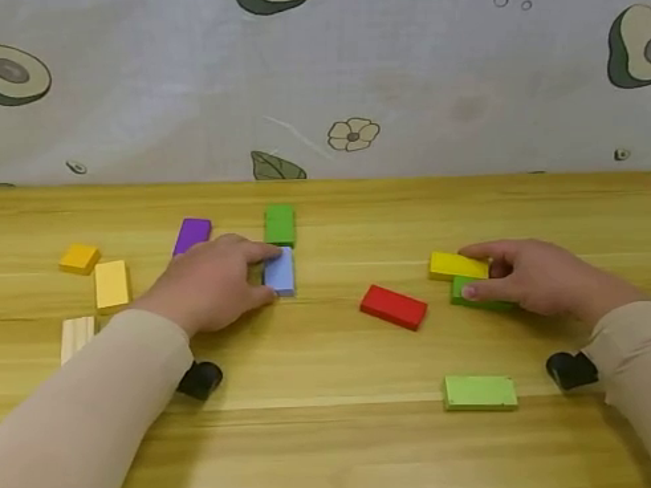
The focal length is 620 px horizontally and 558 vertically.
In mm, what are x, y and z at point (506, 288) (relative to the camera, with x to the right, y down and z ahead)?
(168, 46, 570)

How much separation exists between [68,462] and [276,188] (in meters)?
0.413

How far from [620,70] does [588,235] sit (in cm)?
19.3

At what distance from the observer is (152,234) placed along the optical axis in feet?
2.162

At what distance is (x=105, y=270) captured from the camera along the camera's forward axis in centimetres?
62.3

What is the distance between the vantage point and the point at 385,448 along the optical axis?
51.8 centimetres

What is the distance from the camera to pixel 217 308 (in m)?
0.522

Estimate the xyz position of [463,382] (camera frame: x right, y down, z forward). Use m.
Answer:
(0.120, 0.134, 0.539)

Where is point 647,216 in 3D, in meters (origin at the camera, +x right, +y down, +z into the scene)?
(0.363, -0.034, 0.692)

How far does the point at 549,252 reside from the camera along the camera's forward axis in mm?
557

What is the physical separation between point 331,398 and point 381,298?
117 millimetres

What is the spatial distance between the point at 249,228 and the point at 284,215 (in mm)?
41

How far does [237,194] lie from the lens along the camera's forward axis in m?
0.700

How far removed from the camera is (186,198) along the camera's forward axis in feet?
2.282

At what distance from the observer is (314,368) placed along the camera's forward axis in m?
0.566

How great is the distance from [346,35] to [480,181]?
0.863 feet

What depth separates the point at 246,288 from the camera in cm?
54.6
